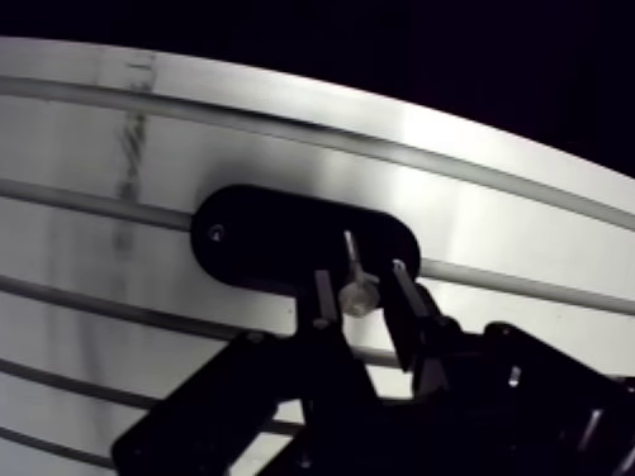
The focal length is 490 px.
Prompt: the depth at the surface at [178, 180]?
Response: 20.9 centimeters

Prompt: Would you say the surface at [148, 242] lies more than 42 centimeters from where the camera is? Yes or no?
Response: No

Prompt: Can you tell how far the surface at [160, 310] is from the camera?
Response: 22.1 centimeters

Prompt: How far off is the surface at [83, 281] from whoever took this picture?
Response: 21.4 centimeters

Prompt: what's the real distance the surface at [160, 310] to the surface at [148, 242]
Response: 3.4 centimeters

